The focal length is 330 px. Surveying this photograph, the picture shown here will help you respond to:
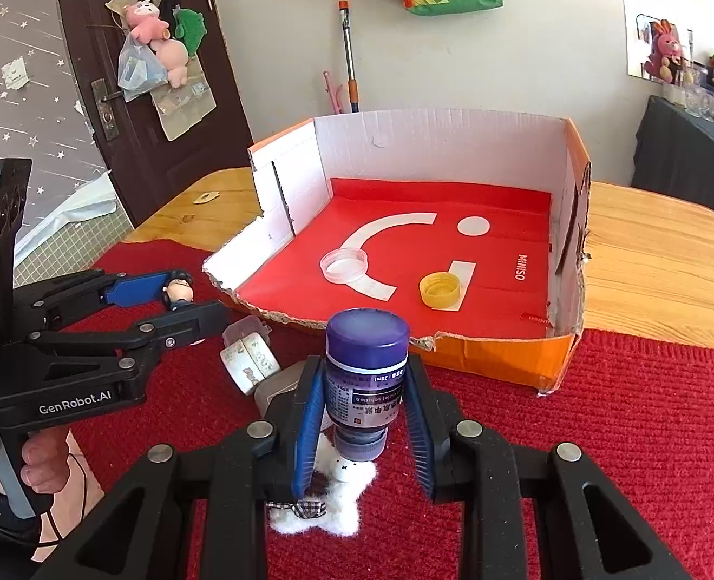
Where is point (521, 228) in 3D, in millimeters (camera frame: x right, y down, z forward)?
(158, -59, 292)

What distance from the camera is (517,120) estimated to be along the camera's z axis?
0.841 feet

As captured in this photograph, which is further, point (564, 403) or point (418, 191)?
point (418, 191)

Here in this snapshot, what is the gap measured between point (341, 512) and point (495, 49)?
1.29 metres

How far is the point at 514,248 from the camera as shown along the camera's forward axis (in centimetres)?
27.5

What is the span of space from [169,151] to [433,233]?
1.39 m

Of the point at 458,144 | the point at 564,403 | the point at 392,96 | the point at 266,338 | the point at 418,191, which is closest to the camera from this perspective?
the point at 564,403

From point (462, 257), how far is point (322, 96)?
52.79 inches

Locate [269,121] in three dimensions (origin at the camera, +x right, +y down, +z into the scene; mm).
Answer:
(-453, -864, 1528)

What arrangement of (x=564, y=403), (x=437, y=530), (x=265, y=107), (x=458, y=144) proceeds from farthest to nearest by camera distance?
(x=265, y=107), (x=458, y=144), (x=564, y=403), (x=437, y=530)

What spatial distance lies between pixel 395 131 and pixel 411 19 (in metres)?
1.01

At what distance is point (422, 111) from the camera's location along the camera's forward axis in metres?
0.30

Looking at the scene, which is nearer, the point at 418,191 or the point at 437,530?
the point at 437,530

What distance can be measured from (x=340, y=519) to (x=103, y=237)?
4.299ft

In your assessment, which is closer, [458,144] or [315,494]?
[315,494]

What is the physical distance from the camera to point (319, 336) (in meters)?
0.25

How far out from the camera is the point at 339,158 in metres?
0.37

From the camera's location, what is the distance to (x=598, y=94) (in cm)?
78.3

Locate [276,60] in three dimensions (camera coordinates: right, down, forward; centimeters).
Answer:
(-37.4, -105.8, 125.3)

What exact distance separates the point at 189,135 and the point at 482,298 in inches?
60.60

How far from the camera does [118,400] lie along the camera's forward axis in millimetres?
101

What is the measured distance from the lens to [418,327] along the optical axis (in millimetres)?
228

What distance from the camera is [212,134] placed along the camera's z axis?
1.41 meters
